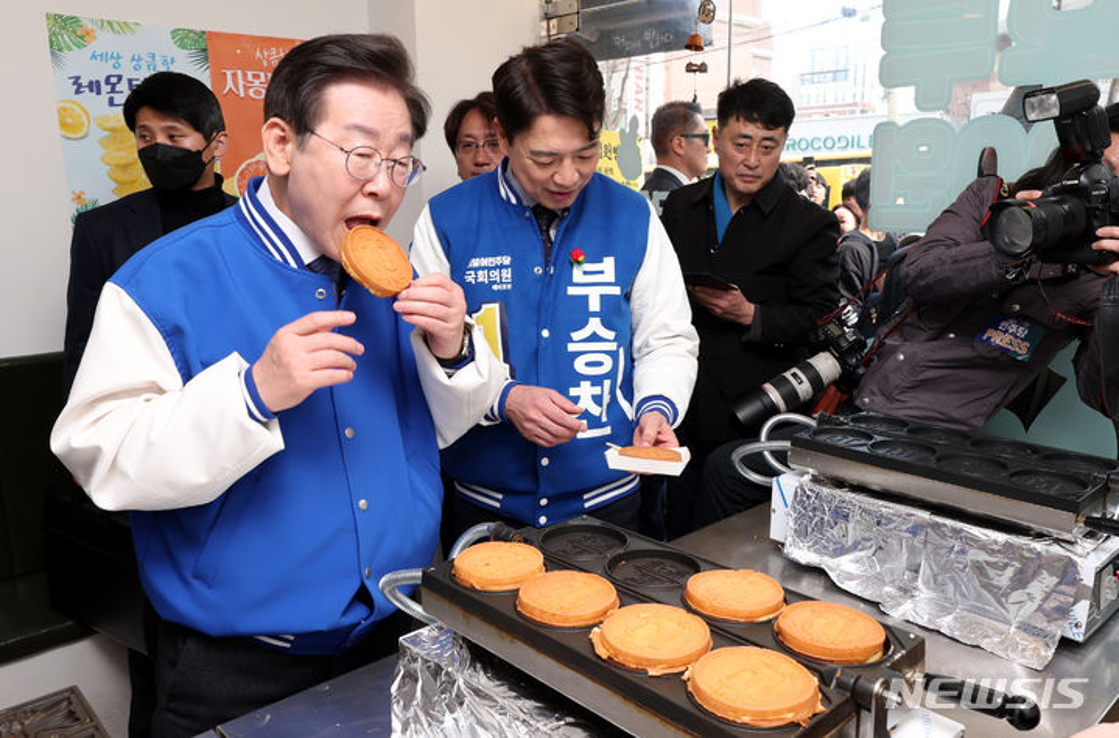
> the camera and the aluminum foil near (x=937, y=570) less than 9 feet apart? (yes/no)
yes
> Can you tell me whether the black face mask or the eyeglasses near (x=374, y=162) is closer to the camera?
the eyeglasses
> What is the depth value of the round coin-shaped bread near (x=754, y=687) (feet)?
about 3.1 feet
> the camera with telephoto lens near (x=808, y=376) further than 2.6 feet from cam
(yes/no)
yes
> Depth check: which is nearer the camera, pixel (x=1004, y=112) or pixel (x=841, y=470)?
pixel (x=841, y=470)
